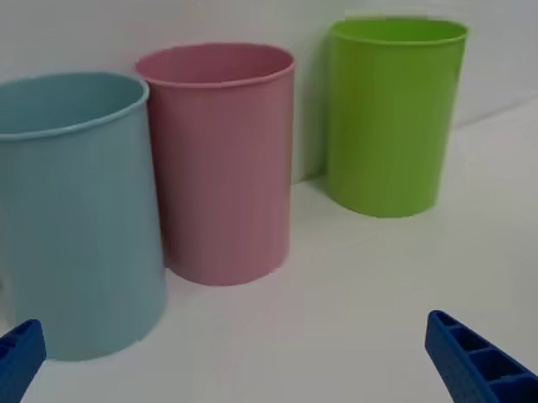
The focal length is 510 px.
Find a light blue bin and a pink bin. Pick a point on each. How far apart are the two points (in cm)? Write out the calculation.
Light blue bin: pixel (61, 211), depth ~ 37.9 cm
Pink bin: pixel (223, 161), depth ~ 47.0 cm
Gap in the image plane ~ 12.6 cm
Depth gap = 47.0 - 37.9 = 9.1 cm
Total distance = sqrt(gap in the image plane**2 + depth gap**2) = sqrt(12.6**2 + 9.1**2) = 15.5 cm
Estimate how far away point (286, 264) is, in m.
0.573
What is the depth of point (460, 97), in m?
0.868
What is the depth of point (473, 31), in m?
0.815
